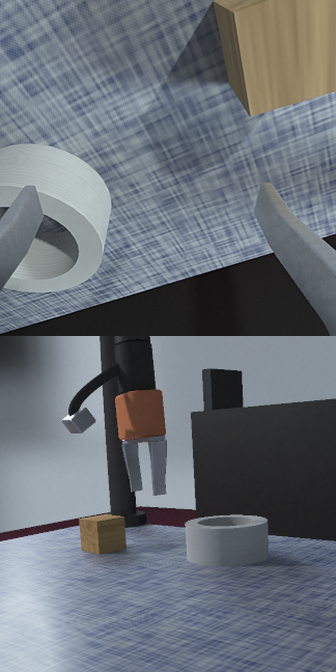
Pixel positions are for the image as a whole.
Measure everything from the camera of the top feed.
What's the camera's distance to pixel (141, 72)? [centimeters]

17.8 cm

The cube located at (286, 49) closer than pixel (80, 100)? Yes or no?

Yes

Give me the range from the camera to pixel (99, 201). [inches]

8.2 in

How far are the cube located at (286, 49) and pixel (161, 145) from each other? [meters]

0.107 m

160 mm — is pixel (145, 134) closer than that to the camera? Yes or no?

No

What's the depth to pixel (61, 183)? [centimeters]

18.3 cm

